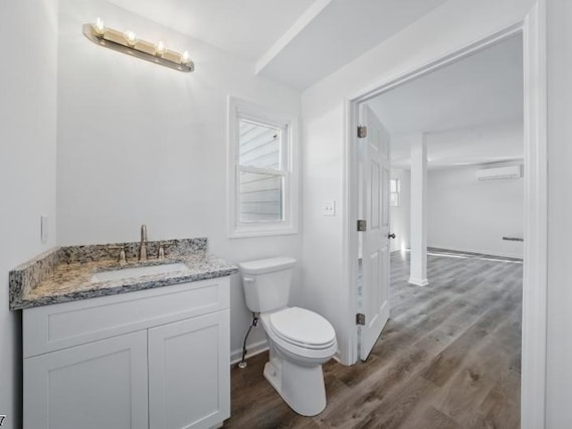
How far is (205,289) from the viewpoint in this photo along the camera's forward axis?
47.2 inches

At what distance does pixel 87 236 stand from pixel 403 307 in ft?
10.3

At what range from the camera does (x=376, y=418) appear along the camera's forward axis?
4.58ft

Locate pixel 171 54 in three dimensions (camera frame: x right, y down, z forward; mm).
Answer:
(-747, -1033, 1528)

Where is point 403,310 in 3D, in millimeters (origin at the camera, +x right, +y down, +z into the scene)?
(1340, 1111, 2870)

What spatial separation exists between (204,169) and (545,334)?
6.36 ft

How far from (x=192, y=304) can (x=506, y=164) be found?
24.7 ft

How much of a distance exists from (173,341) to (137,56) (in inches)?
64.6

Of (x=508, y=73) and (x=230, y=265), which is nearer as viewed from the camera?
(x=230, y=265)

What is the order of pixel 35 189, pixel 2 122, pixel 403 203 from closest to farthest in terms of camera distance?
pixel 2 122 → pixel 35 189 → pixel 403 203

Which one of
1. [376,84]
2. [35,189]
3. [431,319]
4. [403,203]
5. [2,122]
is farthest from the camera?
[403,203]

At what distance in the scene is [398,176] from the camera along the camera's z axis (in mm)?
6991

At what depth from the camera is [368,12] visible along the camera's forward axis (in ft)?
4.49

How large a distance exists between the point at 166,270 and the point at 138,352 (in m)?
0.49

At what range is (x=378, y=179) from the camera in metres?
2.25

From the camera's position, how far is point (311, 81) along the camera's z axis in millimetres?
2093

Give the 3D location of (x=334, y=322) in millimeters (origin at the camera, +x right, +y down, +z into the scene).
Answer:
(374, 853, 1947)

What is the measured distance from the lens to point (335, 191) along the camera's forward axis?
6.28 feet

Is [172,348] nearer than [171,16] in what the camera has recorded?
Yes

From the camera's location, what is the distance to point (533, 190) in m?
1.03

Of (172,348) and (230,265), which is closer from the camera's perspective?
(172,348)

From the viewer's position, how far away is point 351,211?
184 cm

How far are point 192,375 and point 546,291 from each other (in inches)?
61.5
